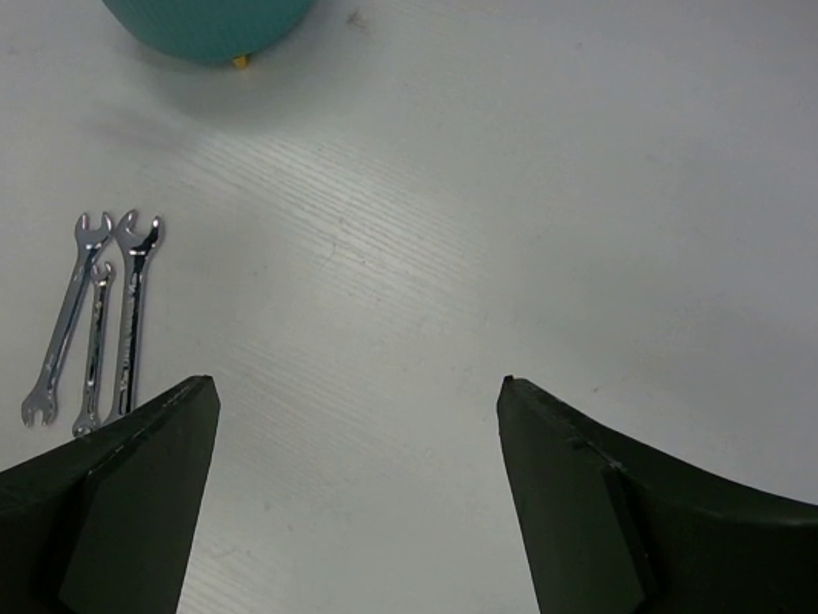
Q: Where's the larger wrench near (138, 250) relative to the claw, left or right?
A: left
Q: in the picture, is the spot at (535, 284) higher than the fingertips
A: yes
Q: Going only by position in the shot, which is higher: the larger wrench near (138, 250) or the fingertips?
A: the larger wrench near (138, 250)
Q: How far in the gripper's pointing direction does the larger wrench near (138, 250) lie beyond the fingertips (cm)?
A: 18.6 cm
